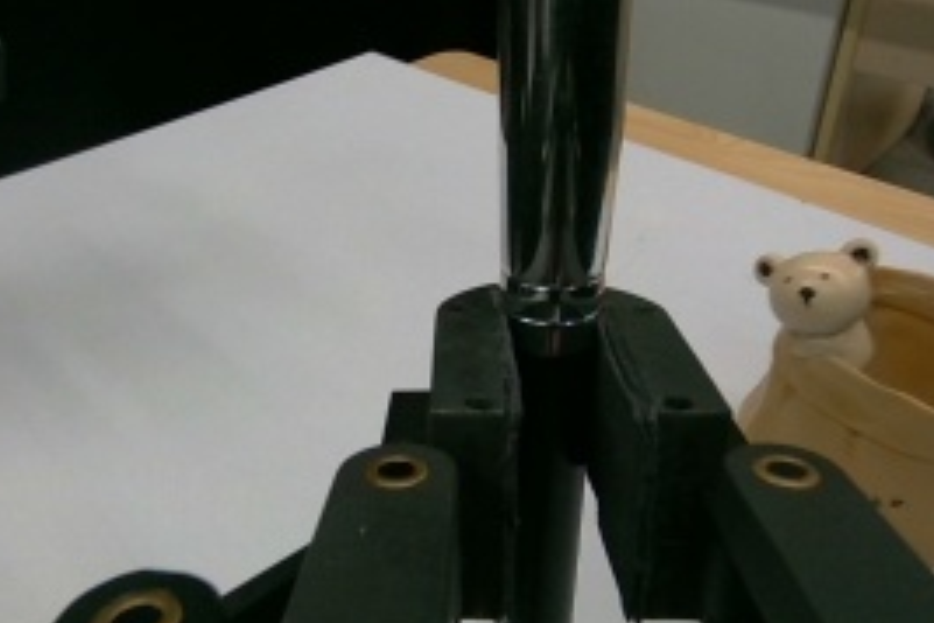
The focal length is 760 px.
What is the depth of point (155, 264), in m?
0.414
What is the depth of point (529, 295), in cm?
8.2
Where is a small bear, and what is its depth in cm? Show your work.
Position in the image: (816, 281)
Opposite edges: (816, 253), (816, 355)
Apparent size = 355 - 253 = 102 px
Real size ≈ 3.0 cm
Distance = focal length × real size / apparent size = 760 × 3.0 / 102 = 22.4 cm
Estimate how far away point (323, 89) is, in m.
0.611
